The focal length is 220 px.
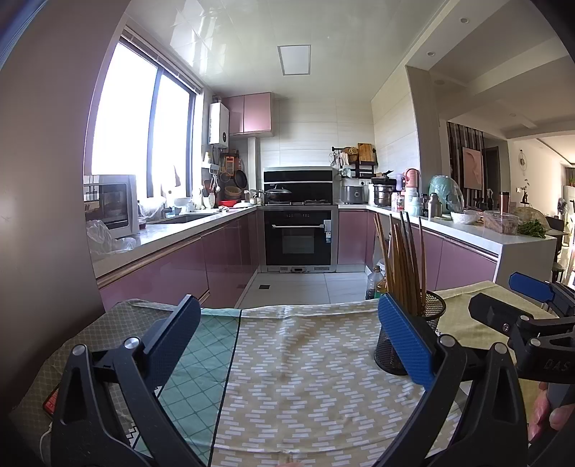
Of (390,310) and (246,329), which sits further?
(246,329)

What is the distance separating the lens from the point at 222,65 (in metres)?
1.655

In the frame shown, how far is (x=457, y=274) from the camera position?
2.511 feet

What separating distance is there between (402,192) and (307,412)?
6.515ft

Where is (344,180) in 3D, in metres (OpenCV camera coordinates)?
(0.719, -0.669, 2.762)

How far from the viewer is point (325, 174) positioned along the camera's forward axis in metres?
2.708

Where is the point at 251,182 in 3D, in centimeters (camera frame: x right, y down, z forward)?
(-49.2, -65.6, 282.3)

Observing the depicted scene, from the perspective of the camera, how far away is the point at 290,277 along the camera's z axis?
2.413m

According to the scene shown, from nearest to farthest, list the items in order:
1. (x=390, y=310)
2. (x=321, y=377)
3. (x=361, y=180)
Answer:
(x=390, y=310)
(x=321, y=377)
(x=361, y=180)

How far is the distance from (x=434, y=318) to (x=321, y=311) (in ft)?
0.701

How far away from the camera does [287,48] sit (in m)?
1.461

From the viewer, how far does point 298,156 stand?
2792 millimetres

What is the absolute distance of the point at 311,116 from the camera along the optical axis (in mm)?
2680

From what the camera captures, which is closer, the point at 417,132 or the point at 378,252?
the point at 417,132

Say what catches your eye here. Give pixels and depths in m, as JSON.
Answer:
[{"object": "chopsticks", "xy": [403, 262], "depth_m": 0.285}, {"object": "cup", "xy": [387, 355], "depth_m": 0.235}]

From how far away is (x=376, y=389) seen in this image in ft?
0.668

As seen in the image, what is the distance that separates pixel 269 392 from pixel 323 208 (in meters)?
2.223

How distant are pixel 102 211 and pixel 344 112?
2956mm
